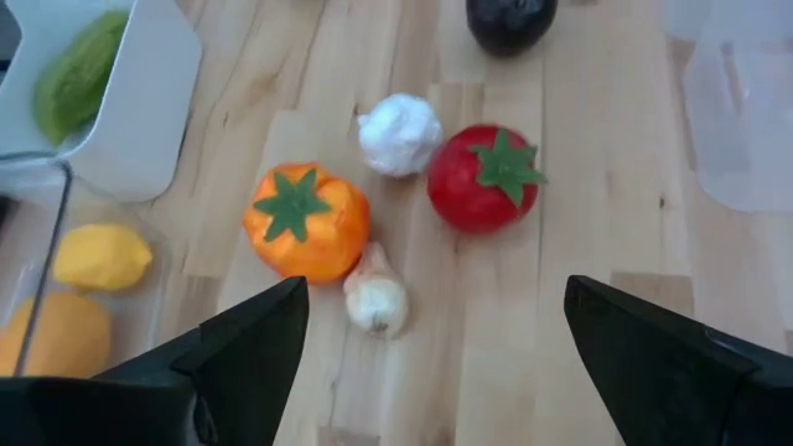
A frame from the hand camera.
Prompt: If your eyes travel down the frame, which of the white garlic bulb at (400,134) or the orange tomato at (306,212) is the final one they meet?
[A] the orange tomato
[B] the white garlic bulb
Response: [A]

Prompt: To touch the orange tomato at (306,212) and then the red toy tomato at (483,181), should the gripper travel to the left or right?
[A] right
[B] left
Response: [A]

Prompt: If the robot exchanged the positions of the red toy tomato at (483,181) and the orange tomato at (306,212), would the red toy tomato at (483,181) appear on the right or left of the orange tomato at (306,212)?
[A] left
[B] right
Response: [A]

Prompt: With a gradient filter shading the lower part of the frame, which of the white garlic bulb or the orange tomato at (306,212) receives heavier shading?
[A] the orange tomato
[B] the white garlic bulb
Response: [A]

